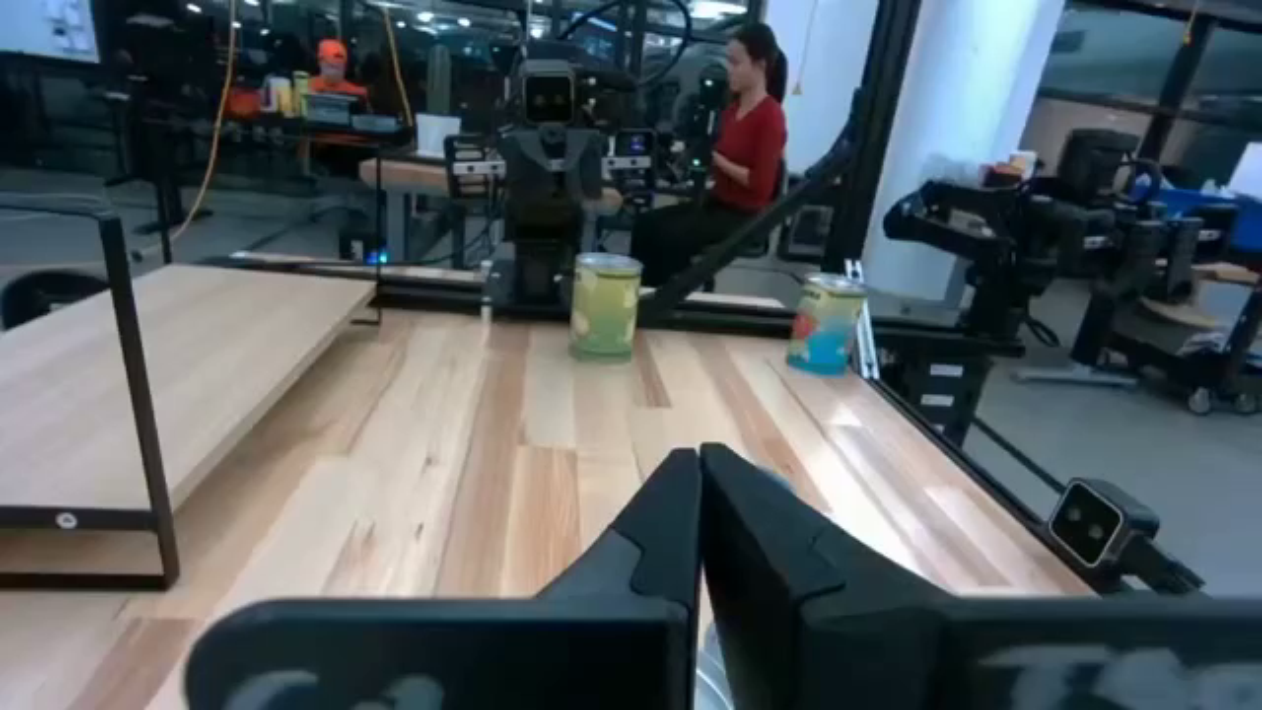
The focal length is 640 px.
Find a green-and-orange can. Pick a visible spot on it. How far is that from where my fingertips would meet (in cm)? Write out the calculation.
Where the fingertips would meet: at (696, 474), depth ≈ 11.0 cm
Green-and-orange can: at (606, 273), depth ≈ 61.8 cm
Forward = object depth - fingertip depth = 61.8 - 11.0 = 50.8 cm
Right of the fingertips ≈ -4.0 cm
Down from the fingertips ≈ -10.5 cm
Distance = √(forward² + right² + down²) = √(50.8² + (-4.0)² + (-10.5)²) = 52.0 cm
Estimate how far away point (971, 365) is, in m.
0.818
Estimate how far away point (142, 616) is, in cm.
29.0
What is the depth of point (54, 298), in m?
0.560
